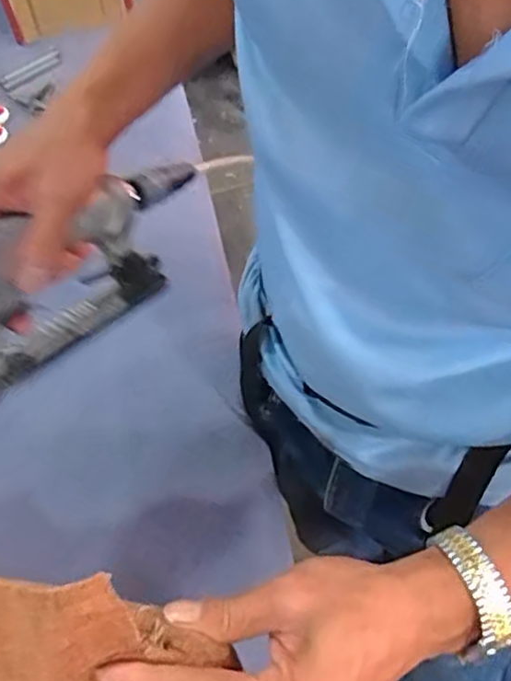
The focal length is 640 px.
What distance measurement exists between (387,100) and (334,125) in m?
0.038

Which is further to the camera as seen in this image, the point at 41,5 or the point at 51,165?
the point at 41,5

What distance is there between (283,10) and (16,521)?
48.5 centimetres

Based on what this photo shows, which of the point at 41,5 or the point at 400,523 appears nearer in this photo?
the point at 400,523

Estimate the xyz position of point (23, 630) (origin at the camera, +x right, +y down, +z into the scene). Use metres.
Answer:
(-0.100, 0.125, 0.286)

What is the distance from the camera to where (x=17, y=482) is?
600 millimetres

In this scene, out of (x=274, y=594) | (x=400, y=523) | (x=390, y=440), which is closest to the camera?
(x=274, y=594)

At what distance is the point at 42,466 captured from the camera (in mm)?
607

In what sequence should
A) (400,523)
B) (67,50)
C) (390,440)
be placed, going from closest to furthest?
(390,440) < (400,523) < (67,50)

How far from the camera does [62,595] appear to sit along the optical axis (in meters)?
0.276

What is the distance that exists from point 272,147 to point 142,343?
1.279 feet

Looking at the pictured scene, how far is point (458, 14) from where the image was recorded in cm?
21.5

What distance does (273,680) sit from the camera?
11.19 inches

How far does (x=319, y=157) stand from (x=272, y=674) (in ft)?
0.773

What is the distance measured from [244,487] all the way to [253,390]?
3.27 inches

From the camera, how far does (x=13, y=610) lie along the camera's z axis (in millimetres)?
291

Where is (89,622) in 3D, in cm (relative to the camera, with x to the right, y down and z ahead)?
(-7.2, 12.2, 28.6)

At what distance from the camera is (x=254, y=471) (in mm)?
569

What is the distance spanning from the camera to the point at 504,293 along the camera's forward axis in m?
0.279

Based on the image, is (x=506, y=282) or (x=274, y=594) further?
(x=274, y=594)

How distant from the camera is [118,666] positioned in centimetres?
29.2

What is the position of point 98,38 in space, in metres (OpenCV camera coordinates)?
(-0.258, -0.499, 1.041)

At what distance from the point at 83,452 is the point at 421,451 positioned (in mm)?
314
